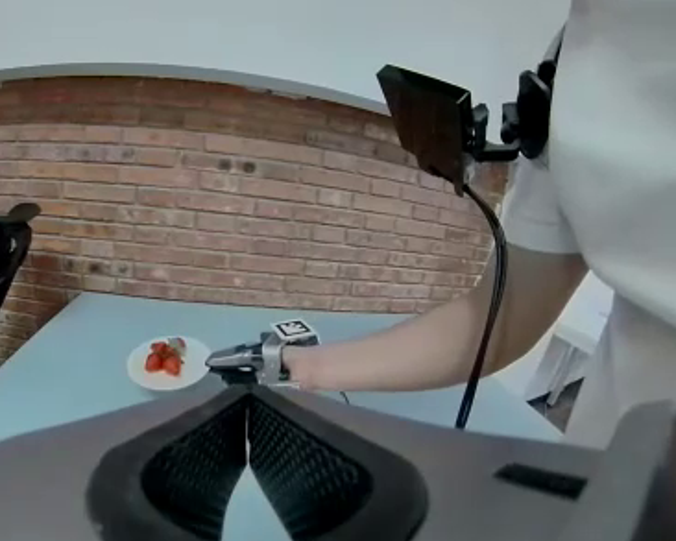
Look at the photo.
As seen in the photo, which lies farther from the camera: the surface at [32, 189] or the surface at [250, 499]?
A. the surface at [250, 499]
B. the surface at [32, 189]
B.
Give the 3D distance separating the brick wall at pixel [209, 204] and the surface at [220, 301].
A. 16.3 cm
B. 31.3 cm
B.
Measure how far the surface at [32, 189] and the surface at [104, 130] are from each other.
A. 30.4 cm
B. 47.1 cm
A.
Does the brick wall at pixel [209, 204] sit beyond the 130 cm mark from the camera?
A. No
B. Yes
A.
